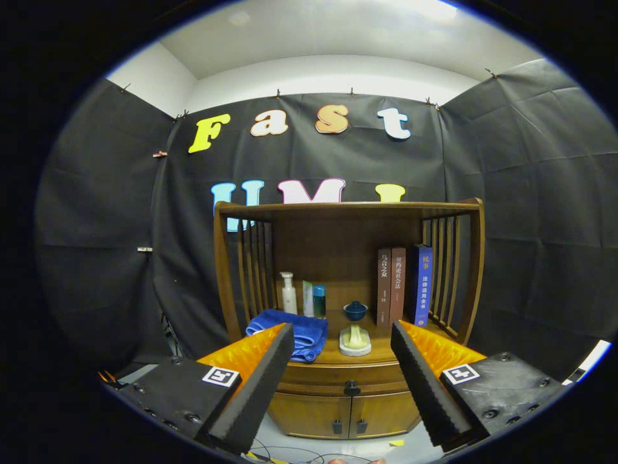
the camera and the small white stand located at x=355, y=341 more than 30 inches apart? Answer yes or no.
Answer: no
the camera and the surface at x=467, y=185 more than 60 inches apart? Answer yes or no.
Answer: no
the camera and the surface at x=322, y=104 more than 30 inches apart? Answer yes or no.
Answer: yes
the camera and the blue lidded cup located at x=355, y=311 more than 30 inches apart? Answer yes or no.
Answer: no
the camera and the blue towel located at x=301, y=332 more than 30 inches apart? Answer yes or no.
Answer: no
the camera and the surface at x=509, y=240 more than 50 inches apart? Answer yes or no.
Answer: no
